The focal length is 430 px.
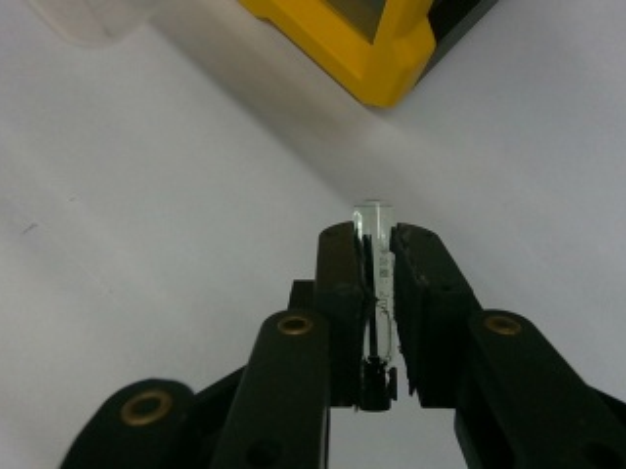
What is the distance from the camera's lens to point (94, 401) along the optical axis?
6.70 inches

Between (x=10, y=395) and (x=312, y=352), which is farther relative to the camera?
(x=10, y=395)

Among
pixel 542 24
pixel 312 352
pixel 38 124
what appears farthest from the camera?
pixel 542 24

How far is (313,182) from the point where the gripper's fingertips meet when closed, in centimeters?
8.8

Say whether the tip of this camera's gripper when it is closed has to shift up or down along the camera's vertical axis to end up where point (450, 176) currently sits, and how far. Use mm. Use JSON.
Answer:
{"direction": "up", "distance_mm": 36}

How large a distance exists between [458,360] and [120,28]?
0.678 ft

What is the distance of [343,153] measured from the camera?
0.195 metres

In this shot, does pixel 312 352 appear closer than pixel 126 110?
Yes

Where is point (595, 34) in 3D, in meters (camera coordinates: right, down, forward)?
(0.150, -0.107, 0.215)

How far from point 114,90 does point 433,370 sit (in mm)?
184

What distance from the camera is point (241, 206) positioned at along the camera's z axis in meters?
0.188

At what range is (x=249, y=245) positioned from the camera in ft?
0.609

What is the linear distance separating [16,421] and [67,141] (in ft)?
0.373

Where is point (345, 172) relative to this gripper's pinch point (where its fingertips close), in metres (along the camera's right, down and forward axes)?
(-0.001, -0.037, 0.082)

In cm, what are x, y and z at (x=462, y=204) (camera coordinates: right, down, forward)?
(7.0, -1.4, 19.4)

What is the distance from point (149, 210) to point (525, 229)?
170mm

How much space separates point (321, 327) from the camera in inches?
2.83

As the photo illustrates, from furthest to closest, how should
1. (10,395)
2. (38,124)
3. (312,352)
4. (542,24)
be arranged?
(542,24)
(38,124)
(10,395)
(312,352)

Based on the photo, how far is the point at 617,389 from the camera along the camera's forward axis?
18.2 centimetres

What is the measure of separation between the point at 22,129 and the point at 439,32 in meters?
0.177

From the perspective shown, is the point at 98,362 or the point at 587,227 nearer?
the point at 98,362

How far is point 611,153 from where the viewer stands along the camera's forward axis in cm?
20.2

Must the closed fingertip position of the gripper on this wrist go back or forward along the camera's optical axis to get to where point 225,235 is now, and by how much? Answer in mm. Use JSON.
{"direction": "forward", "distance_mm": 74}

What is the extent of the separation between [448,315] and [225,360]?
0.405 ft

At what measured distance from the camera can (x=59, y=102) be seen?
0.192 m

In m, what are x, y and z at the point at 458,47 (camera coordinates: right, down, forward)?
(0.073, -0.094, 0.208)

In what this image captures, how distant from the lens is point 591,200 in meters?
0.197
